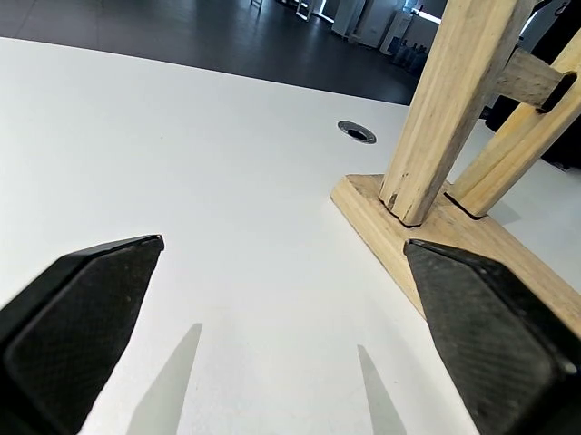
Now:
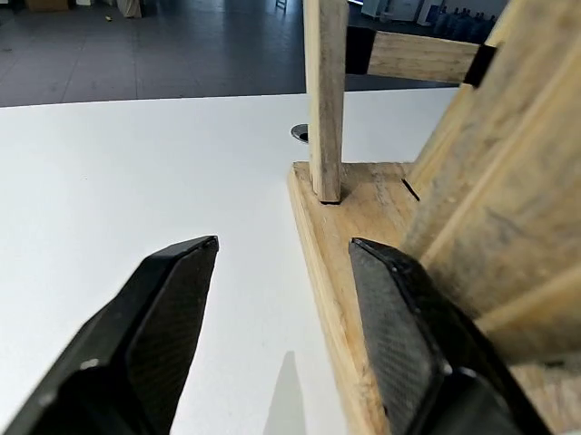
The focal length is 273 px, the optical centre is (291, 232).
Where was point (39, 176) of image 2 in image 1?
[119, 126]
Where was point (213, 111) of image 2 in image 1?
[264, 93]
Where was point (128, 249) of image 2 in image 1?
[245, 214]
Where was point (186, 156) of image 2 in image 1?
[258, 132]
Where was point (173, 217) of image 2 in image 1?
[272, 189]
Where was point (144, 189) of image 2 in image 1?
[234, 158]
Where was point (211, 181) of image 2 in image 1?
[290, 160]
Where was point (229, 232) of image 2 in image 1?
[326, 209]
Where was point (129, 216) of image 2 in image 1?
[231, 182]
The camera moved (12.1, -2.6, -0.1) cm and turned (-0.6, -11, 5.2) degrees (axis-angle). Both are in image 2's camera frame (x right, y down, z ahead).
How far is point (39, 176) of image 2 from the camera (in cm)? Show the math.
Same point in image 1: (119, 126)
Lens distortion: small
Corrected for the turn = (119, 126) rotated by (0.6, 11, -5.2) degrees = (177, 145)
Shift in x = 177 − 39 = 138 px
Pixels from centre = 177 − 291 = -114 px
Depth = (focal length × move right − pixels from centre × move ahead) ÷ shift = (273 × 12.1 − (-114) × (-0.1)) ÷ 138 = (3303.3 − 11.4) ÷ 138 = 3291.9 ÷ 138 = 23.9 cm
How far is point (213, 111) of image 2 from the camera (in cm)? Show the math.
Same point in image 1: (264, 93)
Lens distortion: small
Corrected for the turn = (264, 93) rotated by (0.6, 11, -5.2) degrees = (304, 91)
Shift in x = 304 − 213 = 91 px
Pixels from centre = 304 − 291 = 13 px
Depth = (focal length × move right − pixels from centre × move ahead) ÷ shift = (273 × 12.1 − 13 × (-0.1)) ÷ 91 = (3303.3 − (-1.3)) ÷ 91 = 3304.6 ÷ 91 = 36.3 cm
